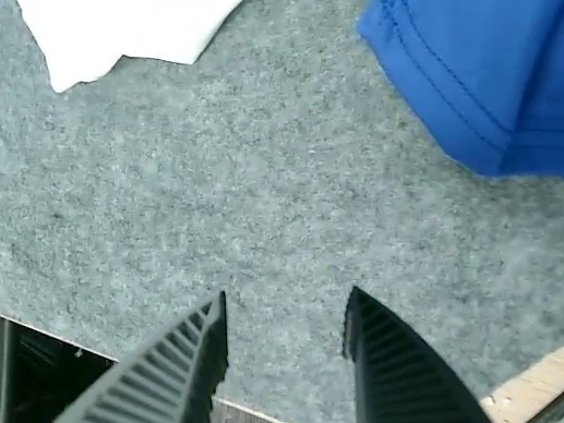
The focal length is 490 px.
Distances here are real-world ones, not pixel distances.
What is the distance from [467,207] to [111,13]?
0.188m

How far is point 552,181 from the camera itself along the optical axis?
18.1cm

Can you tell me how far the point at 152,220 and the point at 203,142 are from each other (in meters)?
0.052

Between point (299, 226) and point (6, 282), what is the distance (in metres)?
0.205

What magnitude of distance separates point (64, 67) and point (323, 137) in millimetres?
147

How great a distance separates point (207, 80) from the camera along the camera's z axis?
0.231 metres

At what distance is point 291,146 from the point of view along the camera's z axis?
8.64 inches

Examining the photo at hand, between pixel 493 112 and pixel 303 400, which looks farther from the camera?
pixel 303 400

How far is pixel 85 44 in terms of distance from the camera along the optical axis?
25.2cm

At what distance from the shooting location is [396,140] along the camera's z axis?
20.1cm

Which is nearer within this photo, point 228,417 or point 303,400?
point 303,400

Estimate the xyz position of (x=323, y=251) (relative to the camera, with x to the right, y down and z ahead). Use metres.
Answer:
(0.019, 0.018, 0.220)

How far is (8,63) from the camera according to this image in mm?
281

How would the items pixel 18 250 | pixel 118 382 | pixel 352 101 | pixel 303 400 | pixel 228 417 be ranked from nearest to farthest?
pixel 118 382, pixel 352 101, pixel 303 400, pixel 18 250, pixel 228 417

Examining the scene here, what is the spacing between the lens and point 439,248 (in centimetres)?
20.0

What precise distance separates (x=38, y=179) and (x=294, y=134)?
161 mm

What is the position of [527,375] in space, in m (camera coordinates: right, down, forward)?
(0.095, 0.063, 0.192)

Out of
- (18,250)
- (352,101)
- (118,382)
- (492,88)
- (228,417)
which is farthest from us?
(228,417)

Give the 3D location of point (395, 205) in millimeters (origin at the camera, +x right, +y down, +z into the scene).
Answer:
(47, -2, 205)

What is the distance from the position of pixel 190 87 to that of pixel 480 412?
19.3cm

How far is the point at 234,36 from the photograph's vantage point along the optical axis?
223 mm

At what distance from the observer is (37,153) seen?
0.281 m

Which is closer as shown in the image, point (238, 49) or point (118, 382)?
point (118, 382)
